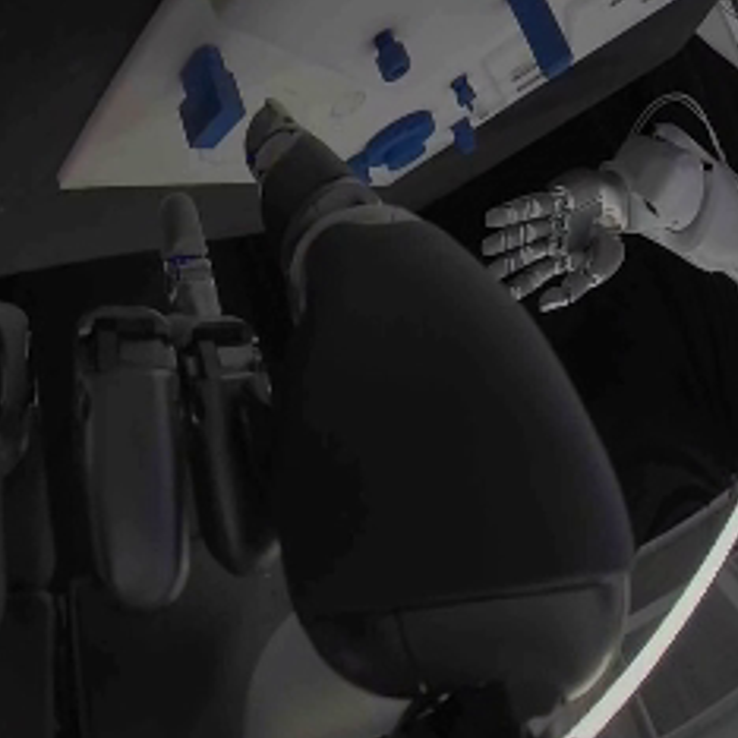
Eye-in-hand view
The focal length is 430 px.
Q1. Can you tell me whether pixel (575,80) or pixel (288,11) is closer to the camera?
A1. Pixel (288,11)

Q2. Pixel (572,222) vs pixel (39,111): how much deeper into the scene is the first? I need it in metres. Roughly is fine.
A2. Approx. 0.34m

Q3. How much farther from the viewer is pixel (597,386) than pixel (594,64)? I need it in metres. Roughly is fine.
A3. Approx. 0.69m

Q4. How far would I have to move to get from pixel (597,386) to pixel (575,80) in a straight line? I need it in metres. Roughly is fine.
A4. Approx. 0.82m

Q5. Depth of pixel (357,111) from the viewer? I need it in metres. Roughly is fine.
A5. Approx. 0.25m

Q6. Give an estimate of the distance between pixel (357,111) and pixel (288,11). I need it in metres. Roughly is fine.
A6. Approx. 0.14m

